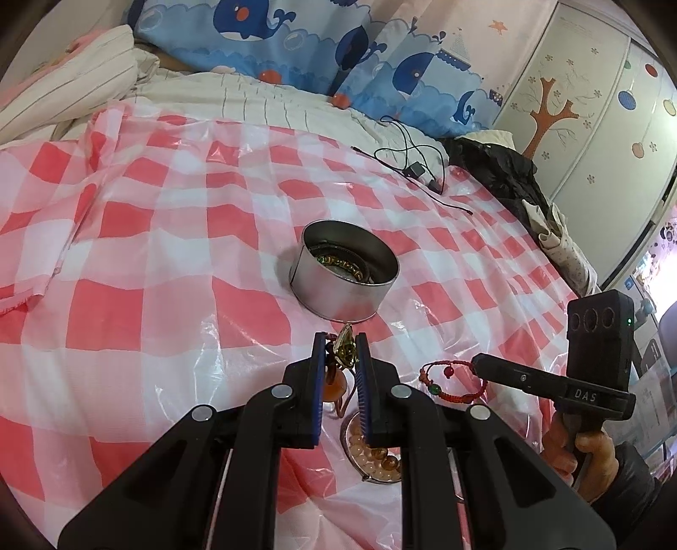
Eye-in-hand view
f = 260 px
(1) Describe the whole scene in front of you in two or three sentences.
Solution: Your black gripper is over a bed covered with a red-and-white checked plastic sheet, with a round silver container and several pieces of jewelry in view. Behind them are a cushion, black cables and a blue curtain printed with whales. On the right, a hand holds another black gripper device near a red beaded bracelet, with pale decorated sliding doors in the background.
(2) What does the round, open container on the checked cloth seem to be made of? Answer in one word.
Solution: Metal
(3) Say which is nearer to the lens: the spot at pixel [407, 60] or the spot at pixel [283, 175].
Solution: The spot at pixel [283, 175]
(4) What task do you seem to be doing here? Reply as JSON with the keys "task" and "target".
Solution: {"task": "picking up jewelry, probably to put it in the round container", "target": "jewelry"}
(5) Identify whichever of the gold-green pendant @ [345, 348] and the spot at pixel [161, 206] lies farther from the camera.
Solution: The spot at pixel [161, 206]
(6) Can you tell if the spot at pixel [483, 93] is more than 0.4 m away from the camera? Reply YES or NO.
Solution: YES
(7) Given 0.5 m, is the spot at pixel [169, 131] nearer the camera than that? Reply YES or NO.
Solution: YES
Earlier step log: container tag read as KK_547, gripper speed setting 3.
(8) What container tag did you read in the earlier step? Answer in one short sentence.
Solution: The container tag was KK_547.
